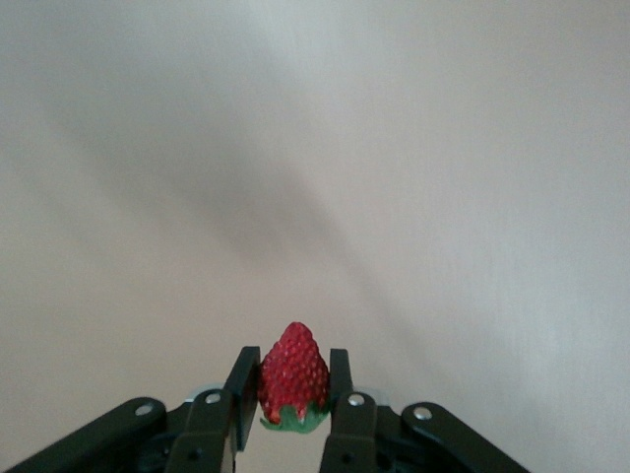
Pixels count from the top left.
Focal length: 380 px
Query: Tell me the distance from the viewpoint to the point at (100,35). Measure in centimeters. Just the number.
Result: 27.5
Query: Tell me the distance from the viewpoint to the point at (119,78). Measure in centimeters. Just the number.
Result: 27.7
Query: Tell me the distance from the viewpoint to the point at (441,420). Measure in centimeters. Just the number.
Result: 10.7
Query: Tell me the distance from the viewpoint to the point at (139,246). Measure in centimeters. Just the number.
Result: 29.5
Query: Tell me the distance from the viewpoint to the point at (172,137). Measure in centimeters. Just the number.
Result: 27.8
